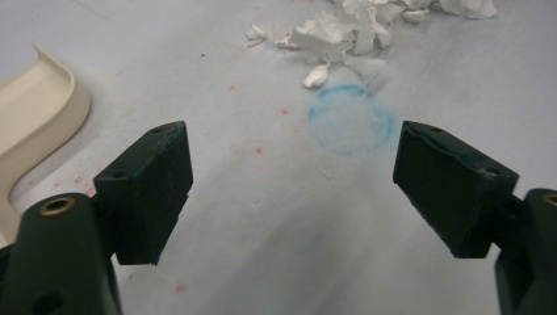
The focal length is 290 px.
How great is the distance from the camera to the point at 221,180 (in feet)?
0.483

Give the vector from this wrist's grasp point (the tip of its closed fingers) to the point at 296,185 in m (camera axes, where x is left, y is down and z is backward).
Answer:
(-0.004, 0.018, -0.033)

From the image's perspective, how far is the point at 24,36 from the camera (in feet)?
0.835

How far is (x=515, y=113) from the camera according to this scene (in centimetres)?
14.5

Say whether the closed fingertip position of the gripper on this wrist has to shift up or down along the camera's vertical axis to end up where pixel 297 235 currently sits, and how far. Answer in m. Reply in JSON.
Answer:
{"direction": "down", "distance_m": 0.039}

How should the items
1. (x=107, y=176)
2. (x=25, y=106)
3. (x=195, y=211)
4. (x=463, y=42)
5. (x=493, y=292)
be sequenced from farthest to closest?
(x=25, y=106) > (x=463, y=42) > (x=195, y=211) > (x=493, y=292) > (x=107, y=176)

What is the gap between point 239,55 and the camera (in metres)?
0.199

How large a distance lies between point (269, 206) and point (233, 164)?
0.032m

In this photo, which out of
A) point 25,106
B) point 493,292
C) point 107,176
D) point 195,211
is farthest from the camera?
point 25,106

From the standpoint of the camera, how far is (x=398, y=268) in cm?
11.5

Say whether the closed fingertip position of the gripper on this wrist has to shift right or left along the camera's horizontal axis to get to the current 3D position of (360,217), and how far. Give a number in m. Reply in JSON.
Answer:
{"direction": "right", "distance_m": 0.032}

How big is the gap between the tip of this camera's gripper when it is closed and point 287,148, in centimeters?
4.4

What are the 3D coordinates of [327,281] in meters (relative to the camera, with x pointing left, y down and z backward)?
(-0.020, 0.050, -0.115)

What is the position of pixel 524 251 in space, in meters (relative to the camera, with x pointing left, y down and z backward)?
(-0.054, 0.020, -0.062)

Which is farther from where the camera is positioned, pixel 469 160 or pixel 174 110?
pixel 174 110

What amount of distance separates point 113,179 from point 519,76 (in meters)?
0.201

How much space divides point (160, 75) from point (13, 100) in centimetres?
10.8

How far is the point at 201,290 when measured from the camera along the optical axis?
120 mm

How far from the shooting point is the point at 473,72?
16.3cm

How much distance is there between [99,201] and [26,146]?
0.131 m

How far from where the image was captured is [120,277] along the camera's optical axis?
127mm

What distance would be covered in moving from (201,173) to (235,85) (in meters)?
0.065

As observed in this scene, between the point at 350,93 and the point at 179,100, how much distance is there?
0.107 meters

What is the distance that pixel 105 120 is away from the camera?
0.599 ft

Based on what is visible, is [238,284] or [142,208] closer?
[142,208]

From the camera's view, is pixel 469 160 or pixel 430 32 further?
pixel 430 32

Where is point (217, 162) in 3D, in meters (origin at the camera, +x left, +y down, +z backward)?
(0.033, 0.002, -0.154)
